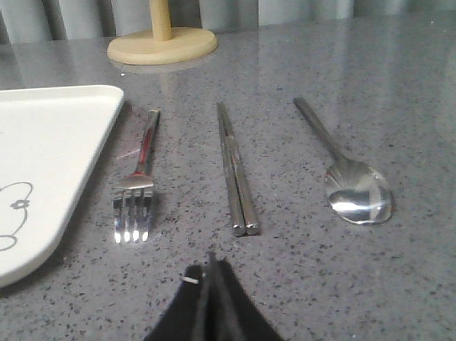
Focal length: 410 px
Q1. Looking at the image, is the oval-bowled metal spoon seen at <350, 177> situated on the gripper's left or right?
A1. Right.

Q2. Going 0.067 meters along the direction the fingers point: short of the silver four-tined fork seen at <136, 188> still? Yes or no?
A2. Yes.

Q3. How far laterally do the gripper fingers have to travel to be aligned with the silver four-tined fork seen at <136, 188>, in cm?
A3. Left: 4.4 centimeters.

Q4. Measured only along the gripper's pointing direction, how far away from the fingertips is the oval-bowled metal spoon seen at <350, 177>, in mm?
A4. 145 millimeters.

